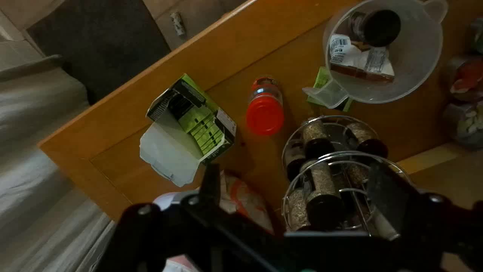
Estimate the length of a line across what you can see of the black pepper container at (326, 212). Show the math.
Real size ≈ 4.0 cm
Opposite edges: (305, 199), (339, 193)
Size in pixels = sqrt((339 - 305)^2 + (199 - 193)^2) = 35 px
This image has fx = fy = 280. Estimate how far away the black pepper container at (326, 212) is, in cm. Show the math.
Depth = focal length * real size / size in pixels = 280 * 4.0 / 35 = 32.0 cm
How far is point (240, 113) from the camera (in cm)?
52.3
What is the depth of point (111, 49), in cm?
133.9
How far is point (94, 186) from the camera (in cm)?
64.6
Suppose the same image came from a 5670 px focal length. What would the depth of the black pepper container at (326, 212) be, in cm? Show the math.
Depth = focal length * real size / size in pixels = 5670 * 4.0 / 35 = 648.0 cm
